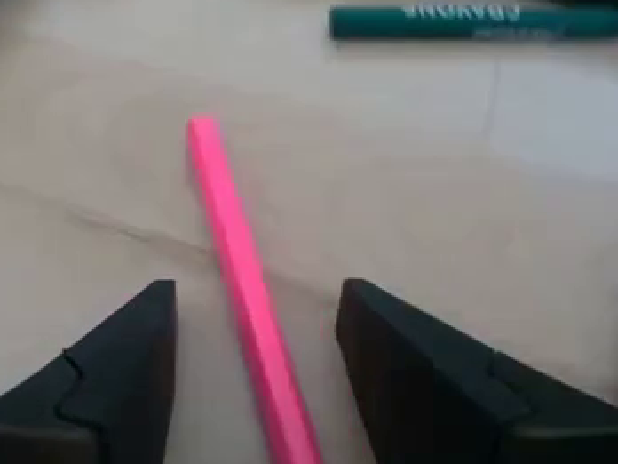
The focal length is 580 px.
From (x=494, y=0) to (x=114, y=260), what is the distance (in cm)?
13.2

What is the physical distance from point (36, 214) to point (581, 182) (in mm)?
119

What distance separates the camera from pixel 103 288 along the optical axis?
0.354 feet

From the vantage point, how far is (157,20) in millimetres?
151

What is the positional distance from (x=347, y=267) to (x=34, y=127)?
0.079 meters

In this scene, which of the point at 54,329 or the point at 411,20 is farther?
the point at 411,20

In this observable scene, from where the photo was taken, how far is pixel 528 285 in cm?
12.1

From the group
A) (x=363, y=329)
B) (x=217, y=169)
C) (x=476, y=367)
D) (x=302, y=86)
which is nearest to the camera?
(x=476, y=367)

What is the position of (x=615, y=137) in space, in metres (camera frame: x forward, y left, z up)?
(0.145, -0.070, 0.022)

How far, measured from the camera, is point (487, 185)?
13.2cm

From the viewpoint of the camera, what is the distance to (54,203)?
11.6 cm

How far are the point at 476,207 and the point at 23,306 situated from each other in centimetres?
9.5

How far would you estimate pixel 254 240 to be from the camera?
11.7 cm

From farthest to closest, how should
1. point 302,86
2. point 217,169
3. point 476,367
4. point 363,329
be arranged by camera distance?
point 302,86
point 217,169
point 363,329
point 476,367

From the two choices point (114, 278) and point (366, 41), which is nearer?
point (114, 278)

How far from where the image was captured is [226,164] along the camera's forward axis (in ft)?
0.400

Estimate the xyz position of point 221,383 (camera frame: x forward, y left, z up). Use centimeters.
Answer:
(10.1, 1.6, -2.6)

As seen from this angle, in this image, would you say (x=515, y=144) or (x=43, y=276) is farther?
(x=515, y=144)

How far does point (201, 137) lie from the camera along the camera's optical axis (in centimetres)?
12.5

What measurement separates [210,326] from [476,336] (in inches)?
1.93

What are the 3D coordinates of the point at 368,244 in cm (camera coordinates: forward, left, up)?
(12.0, -1.1, -0.2)

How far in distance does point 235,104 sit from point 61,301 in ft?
0.205

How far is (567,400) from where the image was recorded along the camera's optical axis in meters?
0.069
